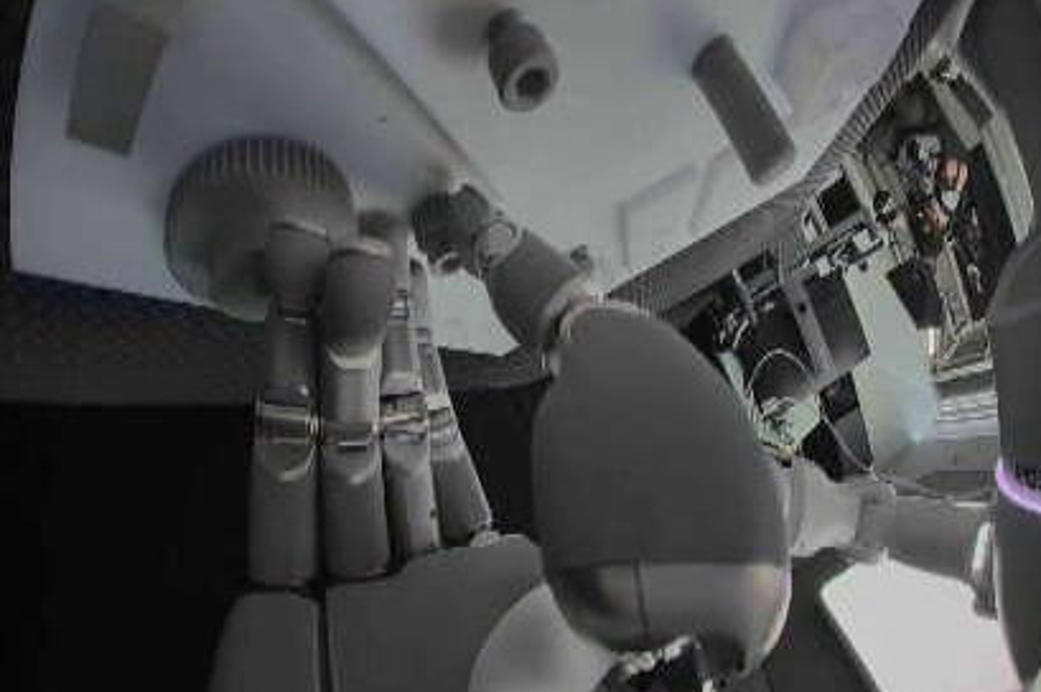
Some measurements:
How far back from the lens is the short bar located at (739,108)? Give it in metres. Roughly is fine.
I'd estimate 0.08 metres.
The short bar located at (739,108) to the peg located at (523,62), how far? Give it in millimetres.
About 73 millimetres, straight-line.
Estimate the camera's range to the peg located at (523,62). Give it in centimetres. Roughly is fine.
Close to 5 centimetres.
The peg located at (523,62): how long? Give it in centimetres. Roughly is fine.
Around 2 centimetres long.
